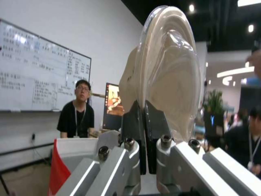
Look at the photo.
**Question:** distance camera the lit computer monitor at (112, 106)
A rough figure will do. Tell me briefly.
**Answer:** Roughly 1.2 metres from the viewpoint.

**Question:** distance from camera to the point at (78, 24)? A rough figure will do. Answer in a sentence.
**Answer:** It's 2.5 metres away.

**Question:** Would the point at (108, 120) be farther from the viewpoint than the point at (24, 77)? (Y/N)
**Answer:** N

**Question:** Depth-wise, the point at (28, 27) or the point at (140, 26): which comes first? Answer in a sentence.
**Answer:** The point at (28, 27) sits closer.

